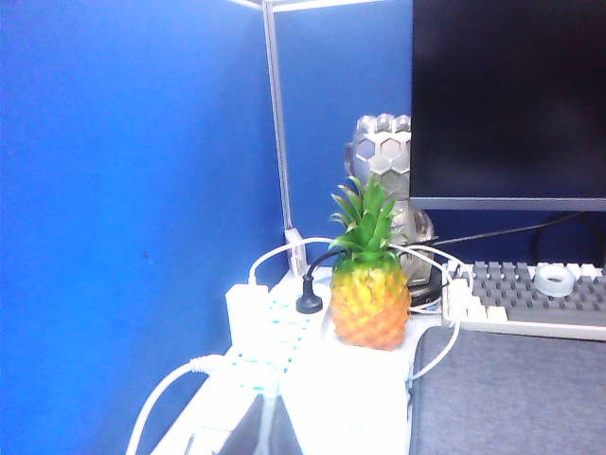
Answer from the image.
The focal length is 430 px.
What's the distance from my viewpoint to the small pineapple @ (370, 284)?
(A) 50.3cm
(B) 71.8cm
A

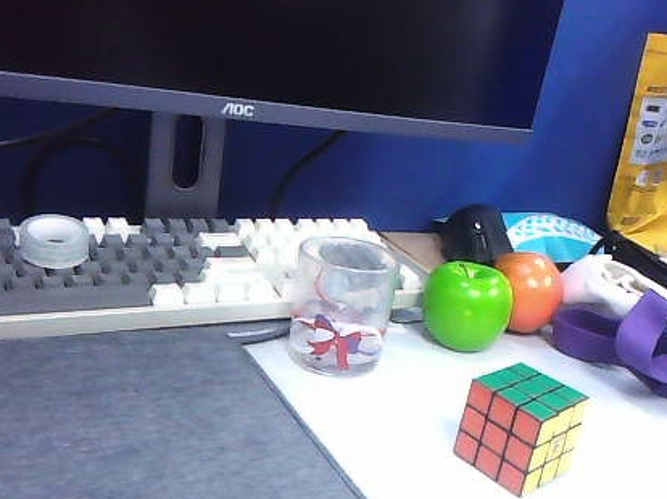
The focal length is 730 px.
What's the distance from my viewpoint to the cube @ (519, 428)?
(A) 42.9cm
(B) 74.5cm
A

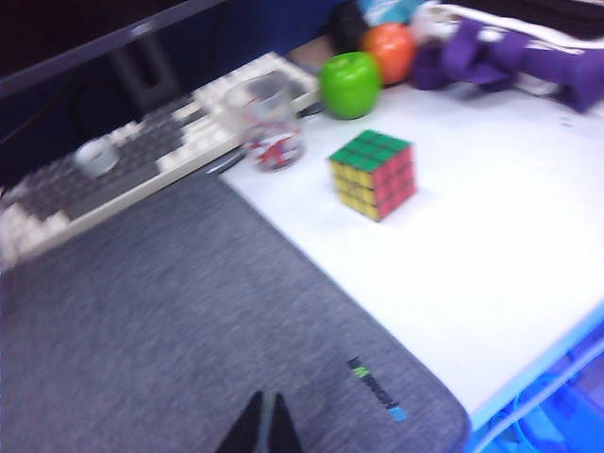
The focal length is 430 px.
What's the distance from my viewpoint to the cube @ (373, 174)?
(A) 56.8cm
(B) 24.5cm
(C) 86.4cm
(D) 37.3cm
D

